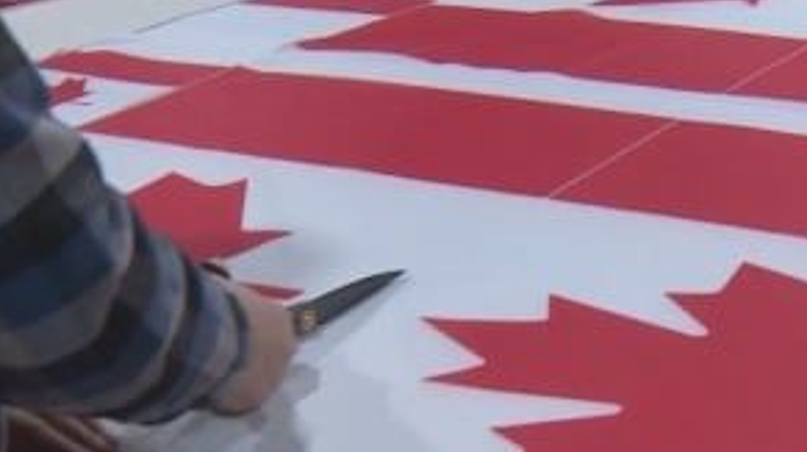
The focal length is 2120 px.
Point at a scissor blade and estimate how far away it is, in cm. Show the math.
Location: (336, 303)
Opposite edges: (292, 325), (400, 270)
Span in the image = sqrt((400 - 292)^2 + (325 - 270)^2) = 121 px
Actual span: about 12.1 cm
Depth = focal length * actual span / span in the image = 2120 * 12.1 / 121 = 212.0 cm
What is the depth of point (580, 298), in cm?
217.9
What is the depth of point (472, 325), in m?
2.121
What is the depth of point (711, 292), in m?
2.192
